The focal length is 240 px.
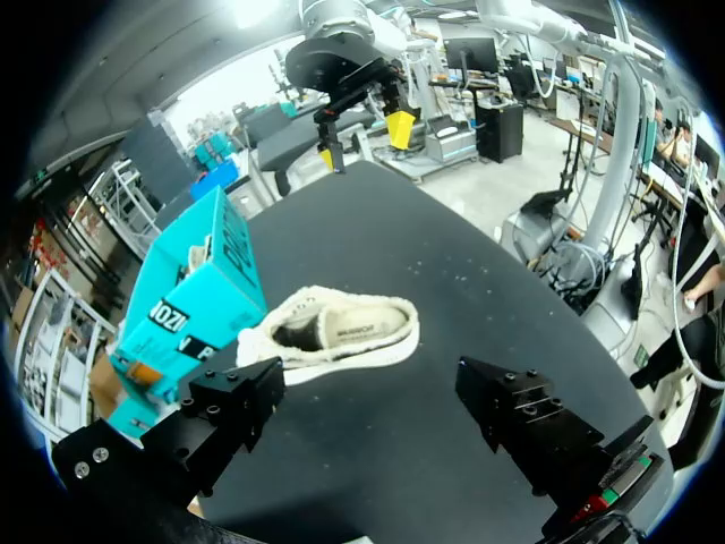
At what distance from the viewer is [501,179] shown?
5.418 feet

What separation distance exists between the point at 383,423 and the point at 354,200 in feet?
1.565

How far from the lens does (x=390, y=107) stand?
0.193 meters

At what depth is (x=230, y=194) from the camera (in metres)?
1.144

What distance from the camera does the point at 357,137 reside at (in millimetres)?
1218

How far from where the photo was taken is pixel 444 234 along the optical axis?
411mm

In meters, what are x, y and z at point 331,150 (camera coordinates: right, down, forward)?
(-0.045, -0.155, 0.259)

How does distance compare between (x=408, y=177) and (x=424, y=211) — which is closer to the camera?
(x=424, y=211)

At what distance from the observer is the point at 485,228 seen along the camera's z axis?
136.4 cm

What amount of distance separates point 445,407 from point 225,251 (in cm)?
40.2

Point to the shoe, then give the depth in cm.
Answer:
(334, 331), 31.4 cm

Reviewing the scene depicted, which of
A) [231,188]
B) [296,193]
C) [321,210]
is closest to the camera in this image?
[321,210]

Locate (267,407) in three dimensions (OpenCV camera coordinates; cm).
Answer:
(-4.0, 5.1, 7.9)

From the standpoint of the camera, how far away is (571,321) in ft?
0.812

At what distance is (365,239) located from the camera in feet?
1.487

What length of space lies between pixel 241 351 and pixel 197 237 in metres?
0.491

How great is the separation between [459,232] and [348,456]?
1.282 feet

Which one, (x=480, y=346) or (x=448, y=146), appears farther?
(x=448, y=146)
